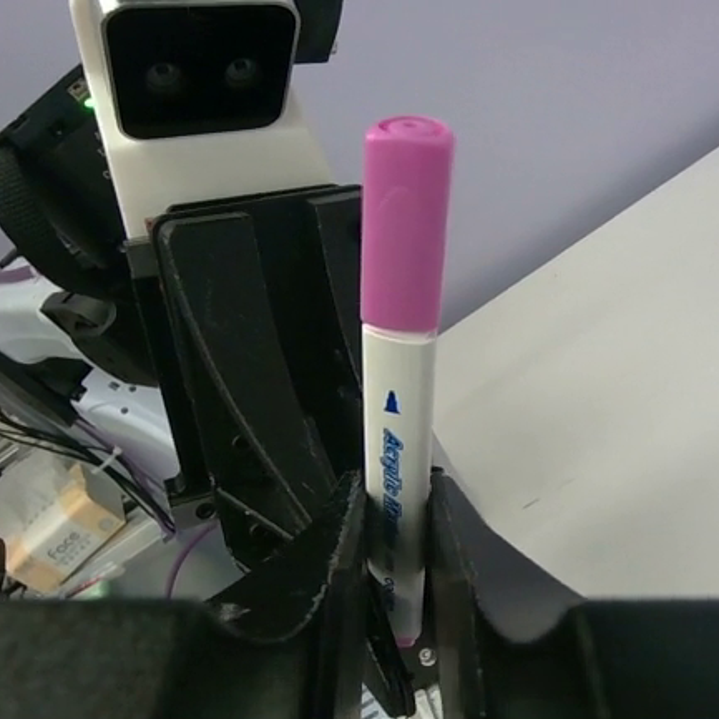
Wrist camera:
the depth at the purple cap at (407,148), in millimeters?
89
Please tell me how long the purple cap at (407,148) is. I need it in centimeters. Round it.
3
